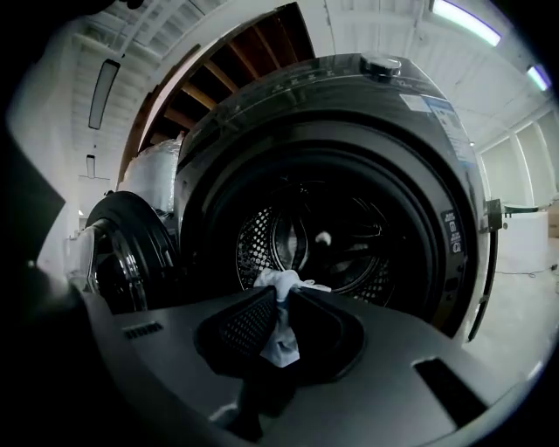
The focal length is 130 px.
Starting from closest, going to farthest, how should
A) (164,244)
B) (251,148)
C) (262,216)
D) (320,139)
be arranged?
(320,139), (251,148), (164,244), (262,216)

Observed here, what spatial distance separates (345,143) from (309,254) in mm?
549

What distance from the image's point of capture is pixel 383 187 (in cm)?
12.5

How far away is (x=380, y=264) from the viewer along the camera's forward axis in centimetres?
46.6

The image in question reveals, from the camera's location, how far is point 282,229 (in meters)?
0.65

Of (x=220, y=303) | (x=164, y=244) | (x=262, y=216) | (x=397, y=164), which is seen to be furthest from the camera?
(x=262, y=216)

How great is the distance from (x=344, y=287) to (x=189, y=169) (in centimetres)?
70.5

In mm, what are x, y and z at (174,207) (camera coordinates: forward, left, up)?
(272, 270, 40)

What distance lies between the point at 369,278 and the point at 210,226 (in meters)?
0.61

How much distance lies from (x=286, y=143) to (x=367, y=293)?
568 millimetres

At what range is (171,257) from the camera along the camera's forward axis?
0.21 m

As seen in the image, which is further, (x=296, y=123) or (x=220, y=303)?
(x=296, y=123)

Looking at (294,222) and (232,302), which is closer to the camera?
(232,302)

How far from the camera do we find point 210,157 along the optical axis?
202 millimetres

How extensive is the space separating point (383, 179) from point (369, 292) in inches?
19.27

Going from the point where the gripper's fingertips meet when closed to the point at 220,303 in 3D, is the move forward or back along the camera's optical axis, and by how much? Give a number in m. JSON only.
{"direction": "back", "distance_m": 0.042}

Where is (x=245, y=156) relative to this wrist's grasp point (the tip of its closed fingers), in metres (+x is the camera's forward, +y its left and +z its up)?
(0.073, 0.048, 0.152)

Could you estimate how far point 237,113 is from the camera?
180 mm

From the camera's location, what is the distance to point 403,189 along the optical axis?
113mm

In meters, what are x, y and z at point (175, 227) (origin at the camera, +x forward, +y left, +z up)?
(0.263, 0.257, -0.009)

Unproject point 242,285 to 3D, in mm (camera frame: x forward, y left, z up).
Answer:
(309, 104, -158)

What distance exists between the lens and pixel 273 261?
2.100ft

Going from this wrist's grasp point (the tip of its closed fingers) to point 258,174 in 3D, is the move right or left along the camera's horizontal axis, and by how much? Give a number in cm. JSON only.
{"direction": "left", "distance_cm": 2.8}

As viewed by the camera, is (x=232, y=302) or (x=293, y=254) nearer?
(x=232, y=302)

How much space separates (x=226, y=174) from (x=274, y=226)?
0.46 meters

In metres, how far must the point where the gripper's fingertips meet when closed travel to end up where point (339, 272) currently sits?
0.55

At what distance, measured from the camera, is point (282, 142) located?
0.521 feet
